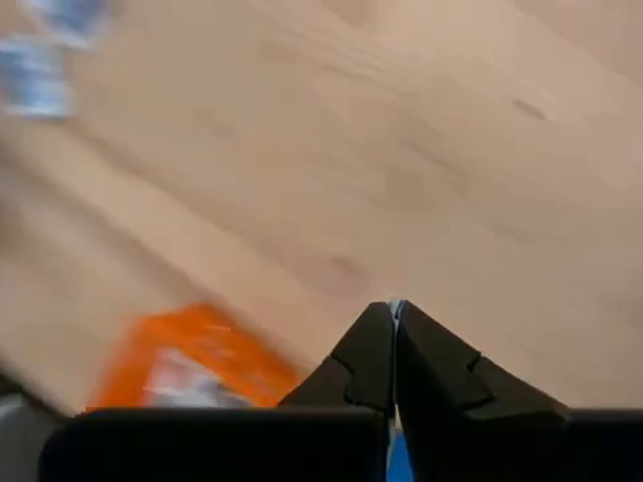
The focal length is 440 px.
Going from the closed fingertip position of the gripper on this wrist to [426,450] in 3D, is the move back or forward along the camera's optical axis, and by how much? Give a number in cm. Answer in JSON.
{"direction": "back", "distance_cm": 3.6}

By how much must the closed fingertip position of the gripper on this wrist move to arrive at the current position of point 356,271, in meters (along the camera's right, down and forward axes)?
(0.005, -0.001, 0.151)

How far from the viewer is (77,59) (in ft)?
0.910

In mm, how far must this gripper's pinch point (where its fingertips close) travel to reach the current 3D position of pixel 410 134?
146

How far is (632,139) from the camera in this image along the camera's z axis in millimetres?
198

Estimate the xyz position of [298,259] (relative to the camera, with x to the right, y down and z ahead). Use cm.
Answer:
(-1.4, 1.1, 26.9)

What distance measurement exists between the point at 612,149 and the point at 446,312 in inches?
4.70

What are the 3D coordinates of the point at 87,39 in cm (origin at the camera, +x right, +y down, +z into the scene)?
(-14.1, -12.2, 27.1)

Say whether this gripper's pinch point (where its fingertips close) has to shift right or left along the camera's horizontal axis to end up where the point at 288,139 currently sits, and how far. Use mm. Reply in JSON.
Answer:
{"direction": "left", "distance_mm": 35}

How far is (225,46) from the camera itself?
24.6cm

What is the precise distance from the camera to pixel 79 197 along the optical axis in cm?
30.7

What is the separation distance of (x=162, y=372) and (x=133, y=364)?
2.4cm

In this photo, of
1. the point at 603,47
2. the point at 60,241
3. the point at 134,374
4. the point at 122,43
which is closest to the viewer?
the point at 603,47

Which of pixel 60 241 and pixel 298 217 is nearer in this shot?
pixel 298 217

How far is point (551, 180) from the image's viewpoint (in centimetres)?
21.4

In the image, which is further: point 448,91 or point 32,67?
point 32,67

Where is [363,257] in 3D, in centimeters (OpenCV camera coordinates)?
(2.5, 1.0, 25.6)

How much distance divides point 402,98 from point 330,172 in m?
0.056

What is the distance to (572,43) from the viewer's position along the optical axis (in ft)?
0.641

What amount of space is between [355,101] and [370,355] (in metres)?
0.186

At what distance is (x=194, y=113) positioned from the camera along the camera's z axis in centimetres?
26.3

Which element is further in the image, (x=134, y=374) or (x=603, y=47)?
(x=134, y=374)

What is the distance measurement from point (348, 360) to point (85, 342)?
335mm

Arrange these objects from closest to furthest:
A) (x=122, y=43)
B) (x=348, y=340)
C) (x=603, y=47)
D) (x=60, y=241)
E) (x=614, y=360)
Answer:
(x=348, y=340), (x=603, y=47), (x=614, y=360), (x=122, y=43), (x=60, y=241)

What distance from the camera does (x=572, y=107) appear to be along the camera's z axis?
0.202 metres

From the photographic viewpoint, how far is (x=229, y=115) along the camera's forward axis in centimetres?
25.7

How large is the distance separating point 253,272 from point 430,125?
0.460 ft
